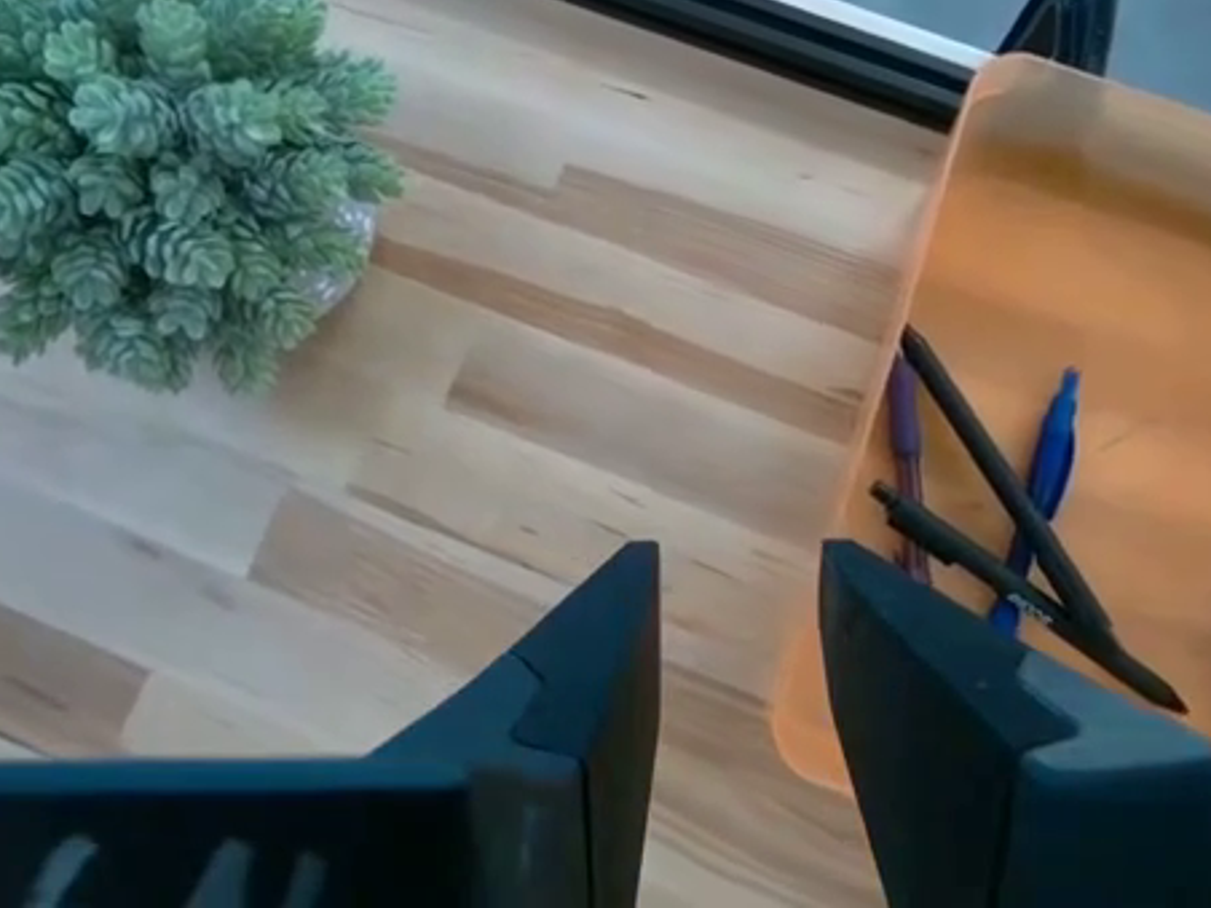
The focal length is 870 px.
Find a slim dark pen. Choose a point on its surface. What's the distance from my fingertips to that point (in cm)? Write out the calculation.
Where the fingertips would meet: pixel (754, 577), depth ≈ 10.9 cm
Slim dark pen: pixel (1059, 569), depth ≈ 31.5 cm
Forward = object depth - fingertip depth = 31.5 - 10.9 = 20.6 cm
Right of the fingertips ≈ 13.1 cm
Down from the fingertips ≈ 3.2 cm
Distance = sqrt(forward^2 + right^2 + down^2) = sqrt(20.6^2 + 13.1^2 + 3.2^2) = 24.6 cm
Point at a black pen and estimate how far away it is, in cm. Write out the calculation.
Location: (952, 547)
Opposite edges: (871, 493), (1181, 700)
Span in the image = sqrt((1181 - 871)^2 + (700 - 493)^2) = 373 px
True span ≈ 14.1 cm
Depth = focal length * true span / span in the image = 870 * 14.1 / 373 = 32.9 cm
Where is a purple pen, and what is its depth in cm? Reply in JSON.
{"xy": [909, 384], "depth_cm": 34.4}
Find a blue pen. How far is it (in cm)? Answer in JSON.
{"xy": [1054, 454], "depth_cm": 33.5}
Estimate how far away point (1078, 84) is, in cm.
31.0
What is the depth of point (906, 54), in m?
0.36
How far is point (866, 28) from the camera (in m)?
0.36
